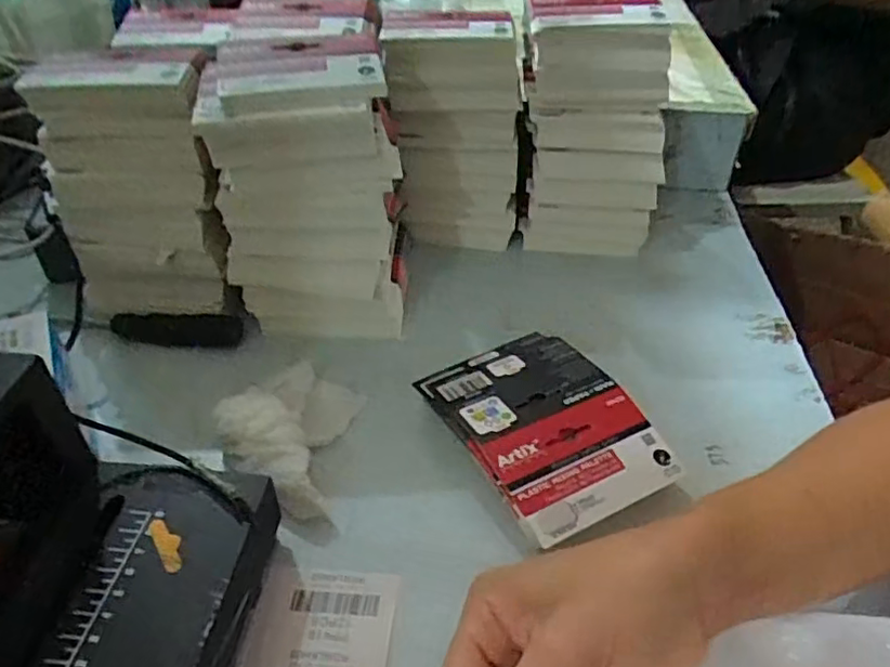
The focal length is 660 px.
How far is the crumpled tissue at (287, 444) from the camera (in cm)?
39.7
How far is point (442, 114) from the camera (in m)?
0.52
